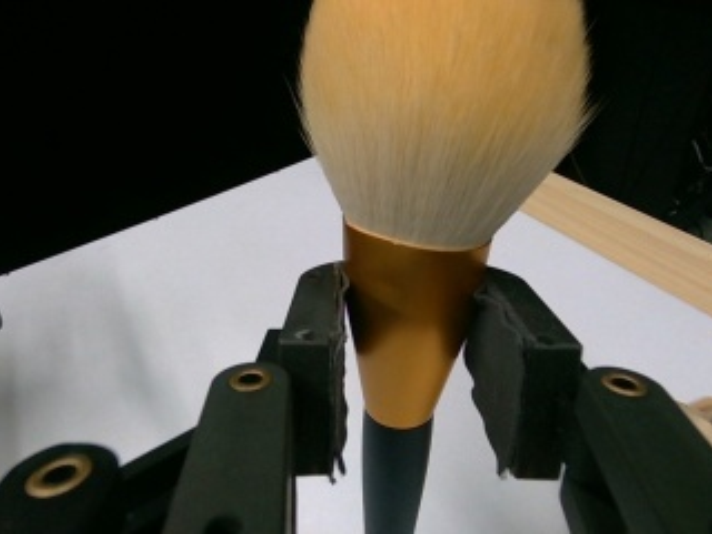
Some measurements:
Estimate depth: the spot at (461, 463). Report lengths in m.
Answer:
From the lens, the spot at (461, 463) is about 0.239 m away.
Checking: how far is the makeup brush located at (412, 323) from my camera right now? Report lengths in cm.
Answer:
Measured from the camera, the makeup brush located at (412, 323) is 8.9 cm away.
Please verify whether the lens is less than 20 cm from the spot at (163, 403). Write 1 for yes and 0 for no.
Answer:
0
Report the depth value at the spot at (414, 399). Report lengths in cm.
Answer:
From the lens, the spot at (414, 399) is about 9.8 cm away.
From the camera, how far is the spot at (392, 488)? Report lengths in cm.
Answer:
Measured from the camera, the spot at (392, 488) is 12.3 cm away.
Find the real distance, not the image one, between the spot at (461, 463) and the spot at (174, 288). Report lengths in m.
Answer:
The spot at (461, 463) and the spot at (174, 288) sit about 0.249 m from each other.
